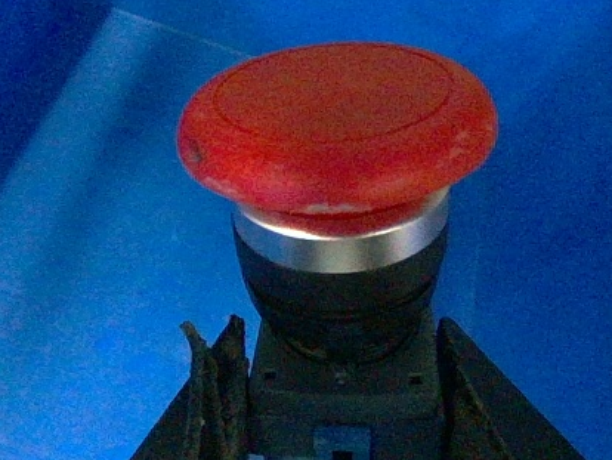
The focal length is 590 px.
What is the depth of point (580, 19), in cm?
30.2
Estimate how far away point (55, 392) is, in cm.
27.6
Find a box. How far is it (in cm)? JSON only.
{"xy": [590, 68], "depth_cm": 29.9}
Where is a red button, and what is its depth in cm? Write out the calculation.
Position in the image: (336, 129)
Edges: (178, 133), (495, 133)
Apparent span = 495 - 178 = 317 px
Physical span ≈ 3.9 cm
Depth = focal length · physical span / apparent span = 590 · 3.9 / 317 = 7.3 cm
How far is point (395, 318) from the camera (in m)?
0.081
